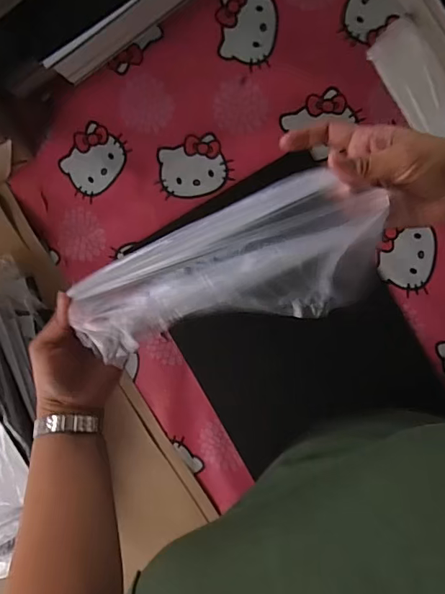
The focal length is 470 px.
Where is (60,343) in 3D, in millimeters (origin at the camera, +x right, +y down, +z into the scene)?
(-143, 41, 416)

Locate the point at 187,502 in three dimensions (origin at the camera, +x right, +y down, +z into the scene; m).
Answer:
(-0.044, 0.257, 0.590)

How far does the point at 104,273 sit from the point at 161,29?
31.9 centimetres

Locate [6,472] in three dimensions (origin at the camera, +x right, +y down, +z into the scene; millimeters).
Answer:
(-245, 199, 533)

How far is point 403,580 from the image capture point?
0.183 metres

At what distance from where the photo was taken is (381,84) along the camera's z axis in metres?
0.517

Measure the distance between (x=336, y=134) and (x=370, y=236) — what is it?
9.4 cm

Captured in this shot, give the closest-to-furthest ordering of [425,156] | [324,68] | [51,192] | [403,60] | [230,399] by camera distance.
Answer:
[425,156]
[403,60]
[324,68]
[51,192]
[230,399]

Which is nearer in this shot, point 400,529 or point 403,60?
point 400,529

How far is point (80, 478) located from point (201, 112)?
1.356 ft

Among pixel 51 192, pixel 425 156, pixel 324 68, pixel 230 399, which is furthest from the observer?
pixel 230 399

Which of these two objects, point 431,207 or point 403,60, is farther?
point 403,60

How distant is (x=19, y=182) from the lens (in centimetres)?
59.1

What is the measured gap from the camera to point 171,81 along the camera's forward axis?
21.87 inches

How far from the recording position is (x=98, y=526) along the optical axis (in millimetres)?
406

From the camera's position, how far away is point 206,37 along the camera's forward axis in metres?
0.543

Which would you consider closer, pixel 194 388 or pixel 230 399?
pixel 194 388

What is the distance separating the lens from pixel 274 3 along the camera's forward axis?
52.8 cm

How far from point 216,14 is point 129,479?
0.566 m

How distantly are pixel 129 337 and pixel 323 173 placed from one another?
0.668ft

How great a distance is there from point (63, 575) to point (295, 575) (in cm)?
25.4

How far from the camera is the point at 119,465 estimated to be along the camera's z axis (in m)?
0.593

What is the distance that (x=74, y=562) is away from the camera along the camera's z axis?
38.4 centimetres
